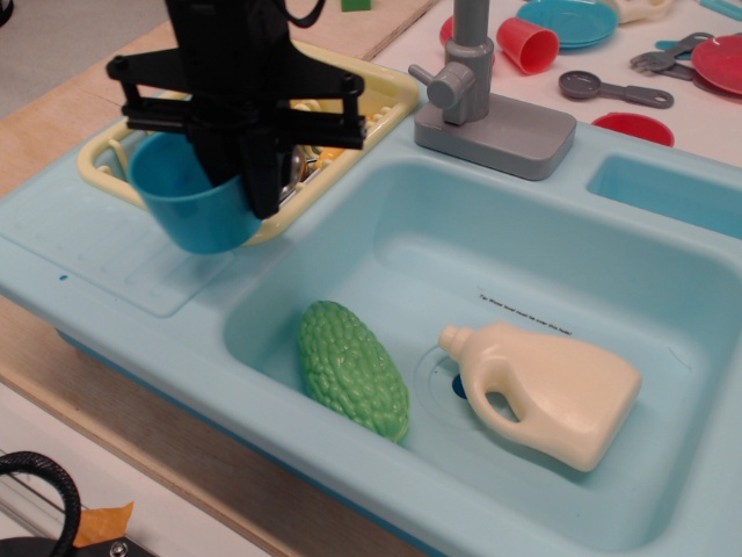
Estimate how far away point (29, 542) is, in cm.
26.7
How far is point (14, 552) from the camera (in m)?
0.26
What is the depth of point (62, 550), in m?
0.26
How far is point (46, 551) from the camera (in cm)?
26.4
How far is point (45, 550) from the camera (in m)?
0.27
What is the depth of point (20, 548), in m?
0.27
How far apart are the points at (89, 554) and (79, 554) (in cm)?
0.4
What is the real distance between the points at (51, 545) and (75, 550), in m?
0.01
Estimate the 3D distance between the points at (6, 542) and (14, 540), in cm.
0.3
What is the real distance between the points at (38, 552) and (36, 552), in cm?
0.1
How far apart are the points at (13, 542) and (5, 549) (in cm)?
0.3
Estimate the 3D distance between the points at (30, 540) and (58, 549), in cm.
1.2
